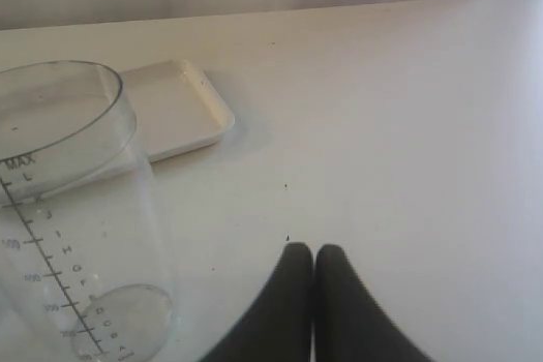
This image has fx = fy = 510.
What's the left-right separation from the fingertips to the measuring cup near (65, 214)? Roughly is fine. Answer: 4 inches left
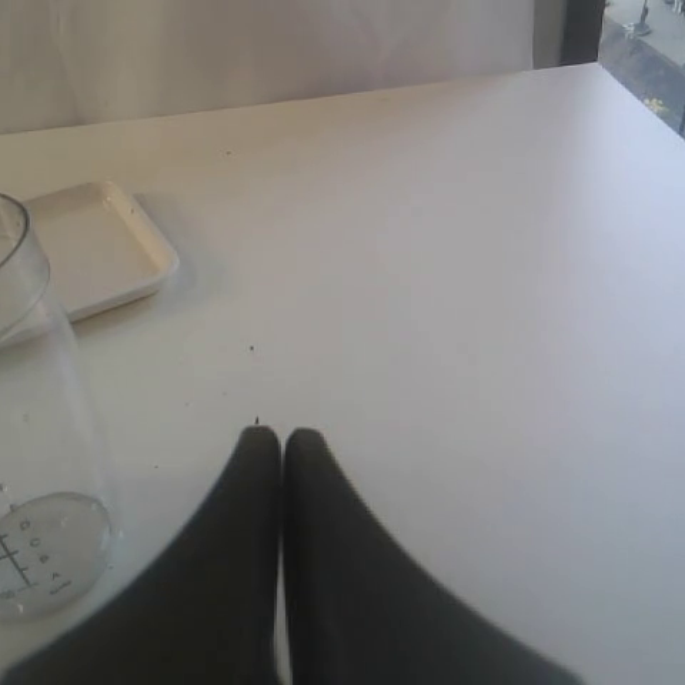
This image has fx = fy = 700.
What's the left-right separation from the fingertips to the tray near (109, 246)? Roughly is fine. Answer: 5 inches left
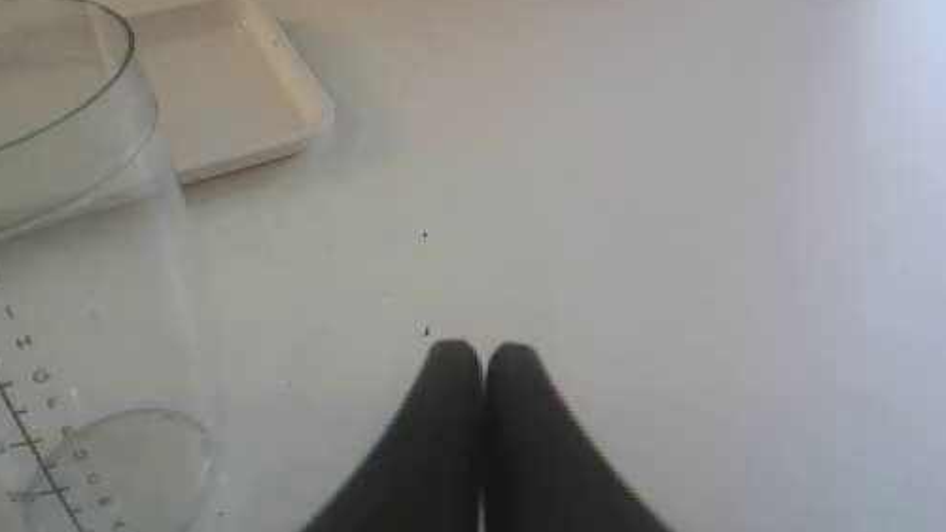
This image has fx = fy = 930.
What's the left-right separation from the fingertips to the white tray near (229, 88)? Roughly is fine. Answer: 5 inches left
